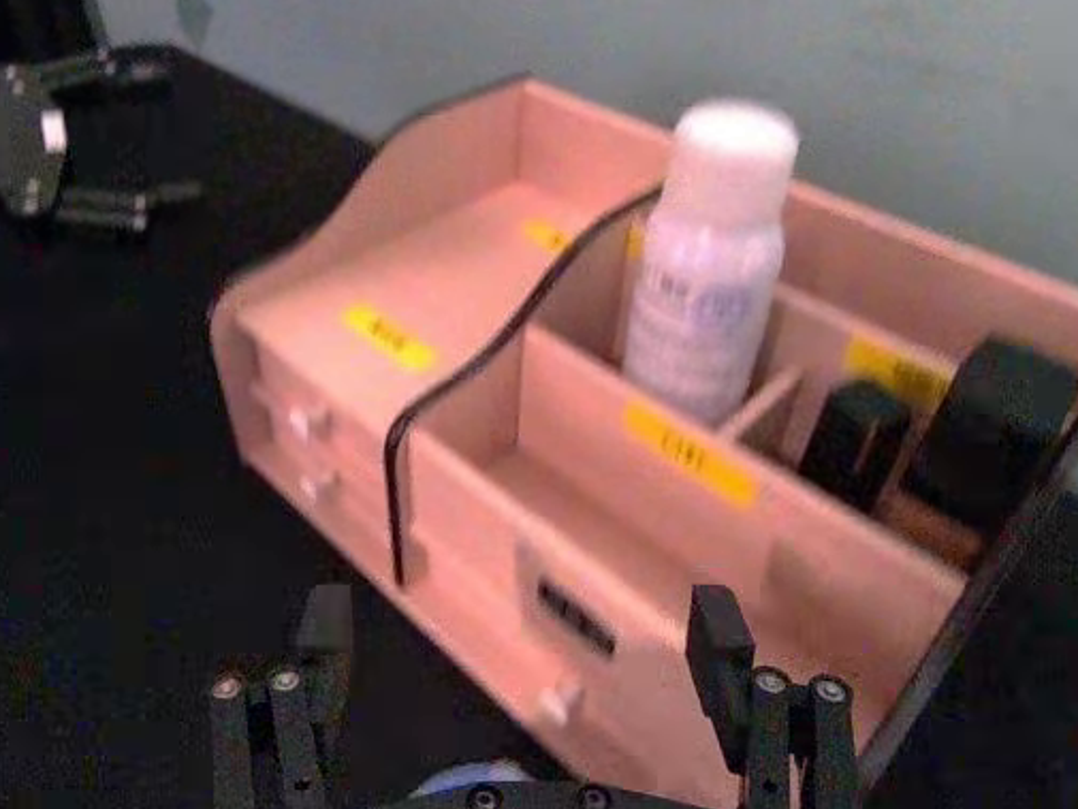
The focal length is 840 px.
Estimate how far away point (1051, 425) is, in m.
0.21
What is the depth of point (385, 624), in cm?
33.0
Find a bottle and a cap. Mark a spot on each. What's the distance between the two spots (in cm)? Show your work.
Bottle: pixel (711, 240), depth: about 24.6 cm
Cap: pixel (731, 169), depth: about 23.3 cm
Gap across the image: about 1.8 cm
Depth gap = 24.6 - 23.3 = 1.3 cm
Distance = sqrt(gap across the image^2 + depth gap^2) = sqrt(1.8^2 + 1.3^2) = 2.2 cm
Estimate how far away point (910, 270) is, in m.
0.31
